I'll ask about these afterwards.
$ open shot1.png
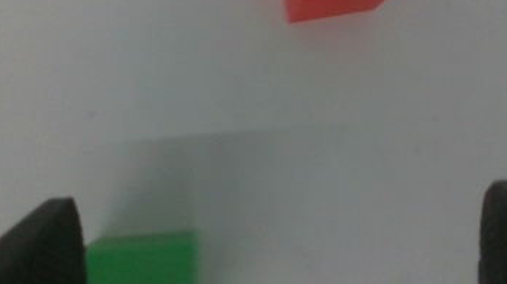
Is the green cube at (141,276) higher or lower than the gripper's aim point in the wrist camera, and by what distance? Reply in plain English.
Relative to where the jaws point in the wrist view, the green cube at (141,276) is 0.111 meters down.
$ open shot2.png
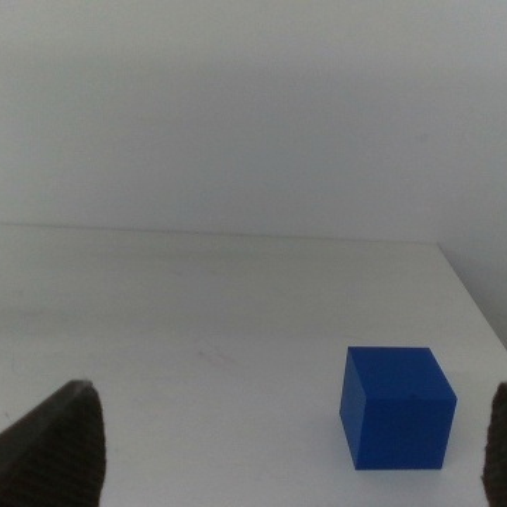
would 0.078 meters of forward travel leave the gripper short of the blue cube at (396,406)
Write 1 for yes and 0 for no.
1
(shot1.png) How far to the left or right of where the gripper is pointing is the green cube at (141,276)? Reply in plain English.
Laterally, the green cube at (141,276) lies away from the gripper tips by 0.058 meters to the left.
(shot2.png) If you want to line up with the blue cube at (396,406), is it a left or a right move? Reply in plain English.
The blue cube at (396,406) lies to the gripper's right.
